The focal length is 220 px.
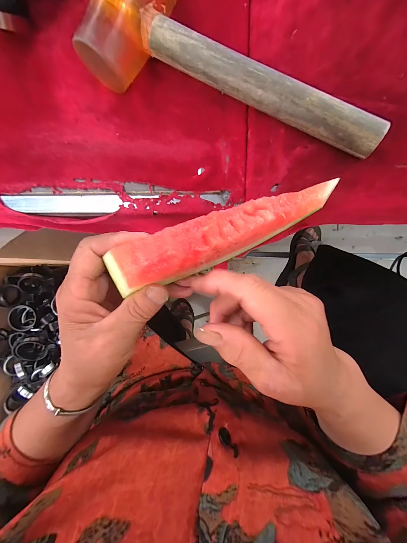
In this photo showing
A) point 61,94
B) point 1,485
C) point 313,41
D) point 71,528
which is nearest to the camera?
point 71,528

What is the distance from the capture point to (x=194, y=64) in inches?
7.76

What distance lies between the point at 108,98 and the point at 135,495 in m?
0.364

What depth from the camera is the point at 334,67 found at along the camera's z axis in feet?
0.689

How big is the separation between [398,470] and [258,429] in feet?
0.385

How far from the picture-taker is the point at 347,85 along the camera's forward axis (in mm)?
204

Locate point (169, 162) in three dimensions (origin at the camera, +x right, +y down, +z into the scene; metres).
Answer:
(-0.036, -0.115, 0.233)

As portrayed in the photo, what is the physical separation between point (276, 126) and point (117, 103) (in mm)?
173

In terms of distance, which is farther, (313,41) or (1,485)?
(313,41)

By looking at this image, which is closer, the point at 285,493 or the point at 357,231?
the point at 285,493

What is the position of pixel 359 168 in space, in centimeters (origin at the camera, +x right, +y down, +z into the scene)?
(14.2, -9.4, 20.2)

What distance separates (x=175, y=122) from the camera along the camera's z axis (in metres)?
0.234

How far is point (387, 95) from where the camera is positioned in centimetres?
20.1

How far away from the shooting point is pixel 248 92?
19.4 cm

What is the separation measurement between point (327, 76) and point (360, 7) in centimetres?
7.3

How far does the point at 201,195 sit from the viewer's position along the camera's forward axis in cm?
22.6

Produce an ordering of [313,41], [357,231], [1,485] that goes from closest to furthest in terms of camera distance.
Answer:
[1,485], [313,41], [357,231]

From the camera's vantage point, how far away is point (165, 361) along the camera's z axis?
1.211ft

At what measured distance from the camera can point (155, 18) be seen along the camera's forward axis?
0.192 m

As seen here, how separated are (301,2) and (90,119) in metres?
0.242

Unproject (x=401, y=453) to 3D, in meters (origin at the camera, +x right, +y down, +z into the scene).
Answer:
(0.168, 0.155, 0.187)

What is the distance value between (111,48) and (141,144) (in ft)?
0.250
